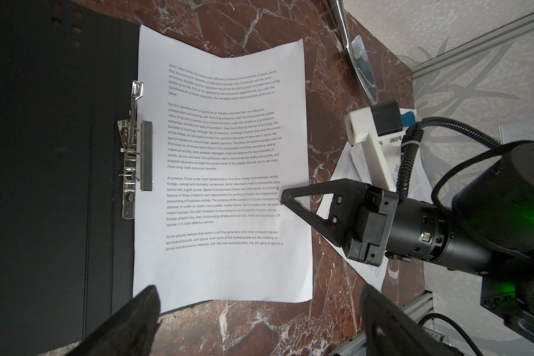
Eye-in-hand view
Operator: Does a 6.7 cm forward stroke of the gripper leave the fingertips short of the black folder @ <49, 156>?
Robot: Yep
Operator: Hey, can you tell whether the gripper is left or right of the black folder @ <49, 156> in this picture?
Robot: right
